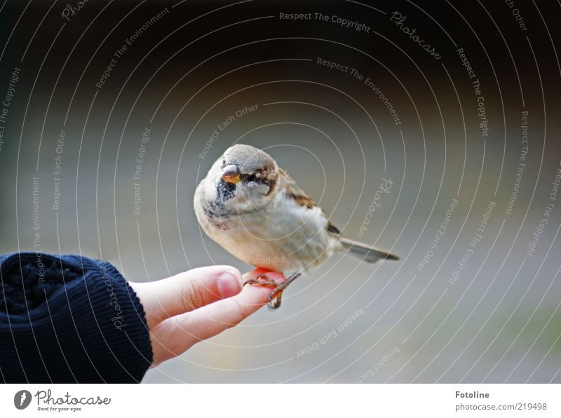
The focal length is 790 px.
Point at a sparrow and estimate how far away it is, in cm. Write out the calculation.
Pixel: (268, 219)
Endpoints: (206, 176), (398, 258)
Apparent span = sqrt((398 - 206)^2 + (258 - 176)^2) = 209 px
True span ≈ 11.3 cm
Distance from the camera = focal length * true span / apparent span = 790 * 11.3 / 209 = 42.7 cm
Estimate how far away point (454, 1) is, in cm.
43.6
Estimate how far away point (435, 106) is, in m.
0.451
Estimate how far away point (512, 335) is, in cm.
44.1
